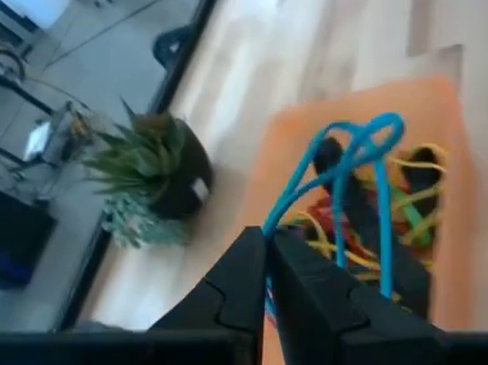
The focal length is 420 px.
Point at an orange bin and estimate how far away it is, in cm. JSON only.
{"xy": [422, 99], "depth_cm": 24.2}
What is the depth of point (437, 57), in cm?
31.8
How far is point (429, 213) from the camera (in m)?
0.244
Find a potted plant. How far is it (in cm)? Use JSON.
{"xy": [150, 164], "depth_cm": 34.0}
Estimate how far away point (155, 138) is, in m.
0.362
